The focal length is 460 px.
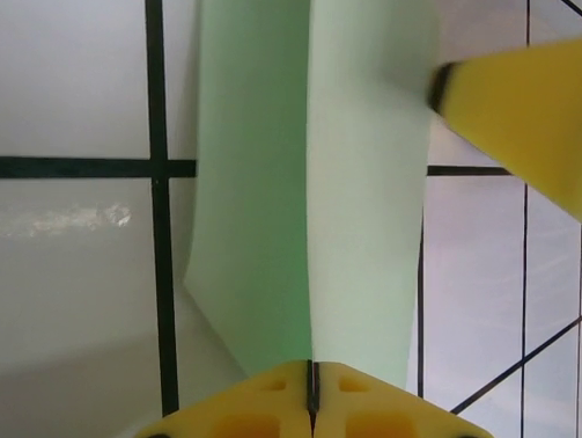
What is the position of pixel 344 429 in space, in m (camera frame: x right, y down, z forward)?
(0.008, 0.030, 0.065)

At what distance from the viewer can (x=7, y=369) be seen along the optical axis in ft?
0.261

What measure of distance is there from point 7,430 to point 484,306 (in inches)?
7.20

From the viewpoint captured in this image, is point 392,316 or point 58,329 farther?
point 392,316

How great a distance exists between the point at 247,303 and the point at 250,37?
6.4cm

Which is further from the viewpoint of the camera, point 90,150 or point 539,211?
point 539,211

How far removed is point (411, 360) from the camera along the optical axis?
16.4cm

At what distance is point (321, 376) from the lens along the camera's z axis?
0.271 ft

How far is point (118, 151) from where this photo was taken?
9.1 cm

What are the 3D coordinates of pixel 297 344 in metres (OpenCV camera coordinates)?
(0.002, 0.034, 0.123)

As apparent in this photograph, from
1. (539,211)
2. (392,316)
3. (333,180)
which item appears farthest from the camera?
(539,211)

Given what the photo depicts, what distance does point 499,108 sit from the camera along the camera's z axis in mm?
91

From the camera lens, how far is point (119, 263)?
0.302 ft

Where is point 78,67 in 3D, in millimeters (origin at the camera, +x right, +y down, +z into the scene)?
(-39, -28, 85)

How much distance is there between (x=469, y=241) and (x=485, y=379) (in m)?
0.068

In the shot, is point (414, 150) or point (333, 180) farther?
point (414, 150)

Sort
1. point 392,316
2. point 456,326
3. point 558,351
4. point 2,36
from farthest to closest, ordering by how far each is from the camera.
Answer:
point 558,351, point 456,326, point 392,316, point 2,36

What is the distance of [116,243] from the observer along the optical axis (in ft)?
0.299

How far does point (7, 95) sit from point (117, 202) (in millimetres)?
26

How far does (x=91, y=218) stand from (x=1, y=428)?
0.127ft

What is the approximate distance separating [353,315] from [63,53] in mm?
100

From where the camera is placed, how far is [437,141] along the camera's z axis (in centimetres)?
17.0

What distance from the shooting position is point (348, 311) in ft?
0.447
